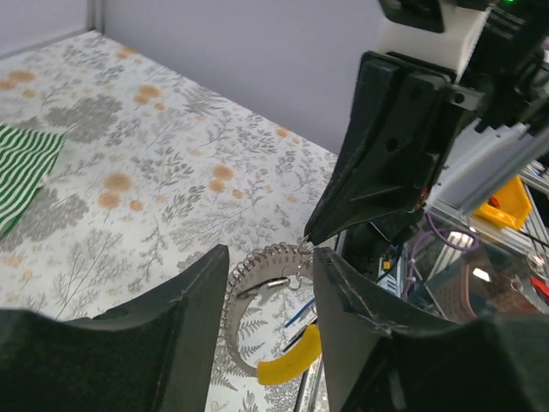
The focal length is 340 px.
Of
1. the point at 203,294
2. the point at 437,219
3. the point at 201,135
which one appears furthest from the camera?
the point at 437,219

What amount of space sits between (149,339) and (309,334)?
0.498ft

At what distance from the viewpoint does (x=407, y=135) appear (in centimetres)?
20.4

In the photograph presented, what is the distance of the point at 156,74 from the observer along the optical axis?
0.77 metres

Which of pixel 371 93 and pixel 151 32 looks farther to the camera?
pixel 151 32

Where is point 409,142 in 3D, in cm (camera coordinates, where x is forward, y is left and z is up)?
(21.6, -8.7, 4.1)

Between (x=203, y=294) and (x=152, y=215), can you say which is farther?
(x=152, y=215)

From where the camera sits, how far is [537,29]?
217 mm

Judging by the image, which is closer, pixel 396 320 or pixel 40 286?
pixel 396 320

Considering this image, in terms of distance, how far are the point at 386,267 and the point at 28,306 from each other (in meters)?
0.54

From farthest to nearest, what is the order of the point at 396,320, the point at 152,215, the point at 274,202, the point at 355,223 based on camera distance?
the point at 274,202
the point at 152,215
the point at 355,223
the point at 396,320

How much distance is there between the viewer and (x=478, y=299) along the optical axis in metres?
0.65

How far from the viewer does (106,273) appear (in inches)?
16.81

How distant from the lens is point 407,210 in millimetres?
254

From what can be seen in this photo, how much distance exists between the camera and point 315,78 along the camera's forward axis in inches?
30.31

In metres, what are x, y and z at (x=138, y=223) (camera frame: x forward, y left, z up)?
(0.492, 0.199, -0.026)

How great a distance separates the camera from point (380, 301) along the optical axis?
8.3 centimetres

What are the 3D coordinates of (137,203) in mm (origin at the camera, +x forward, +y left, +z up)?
(515, 211, 3)

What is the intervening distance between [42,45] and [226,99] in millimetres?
396

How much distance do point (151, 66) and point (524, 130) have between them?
753 mm

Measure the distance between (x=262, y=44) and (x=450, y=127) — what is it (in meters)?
0.64

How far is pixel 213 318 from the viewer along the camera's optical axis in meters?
0.11

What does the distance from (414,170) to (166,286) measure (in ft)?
0.63
